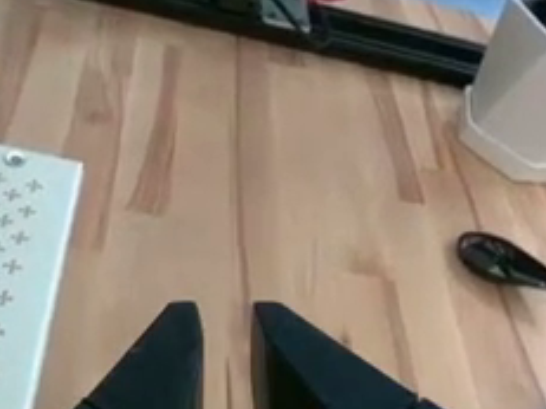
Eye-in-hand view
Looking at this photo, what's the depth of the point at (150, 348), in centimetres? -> About 8.7 centimetres.
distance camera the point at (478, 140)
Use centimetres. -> About 75.7 centimetres.
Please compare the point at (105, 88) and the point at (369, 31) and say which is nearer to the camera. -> The point at (105, 88).
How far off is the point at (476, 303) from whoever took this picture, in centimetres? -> About 60.8 centimetres.
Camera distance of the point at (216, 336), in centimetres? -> About 50.1 centimetres.
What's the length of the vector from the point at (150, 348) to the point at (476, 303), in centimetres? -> About 55.0 centimetres.
